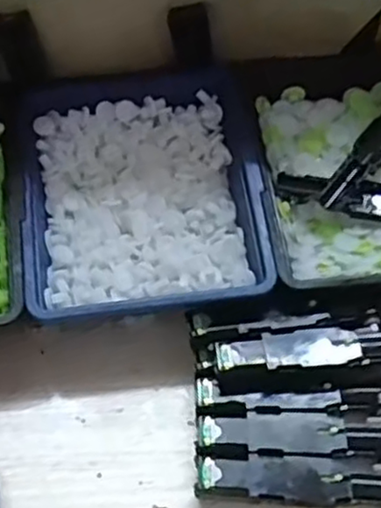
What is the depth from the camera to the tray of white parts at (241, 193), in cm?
43.3
